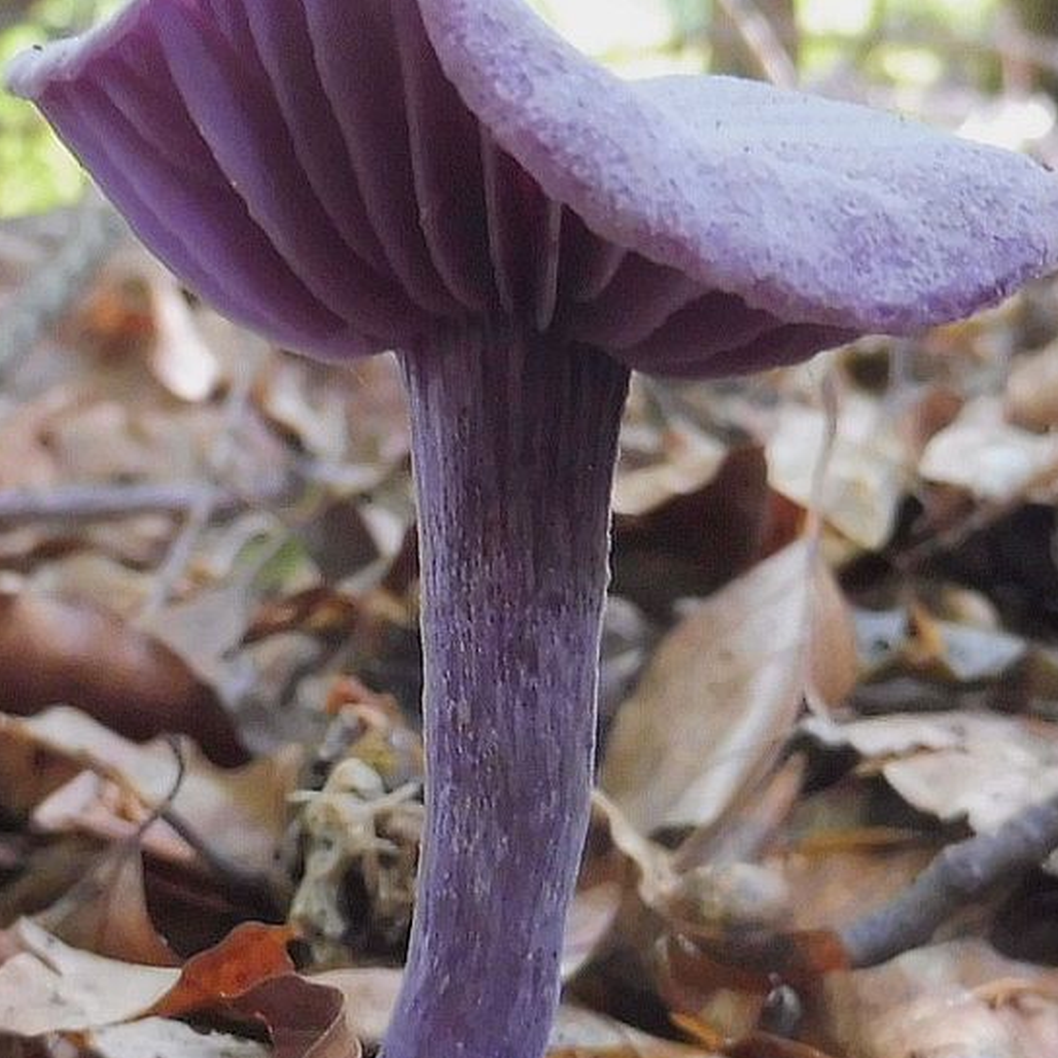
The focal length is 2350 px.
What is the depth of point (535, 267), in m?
0.10
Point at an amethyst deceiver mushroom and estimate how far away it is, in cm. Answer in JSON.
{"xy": [508, 356], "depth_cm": 10.5}
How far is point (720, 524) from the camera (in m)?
0.17
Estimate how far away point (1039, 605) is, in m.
0.19
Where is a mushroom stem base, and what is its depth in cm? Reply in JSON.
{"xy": [506, 979], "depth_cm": 11.2}
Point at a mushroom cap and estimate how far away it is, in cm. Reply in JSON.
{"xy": [502, 152], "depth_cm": 9.4}
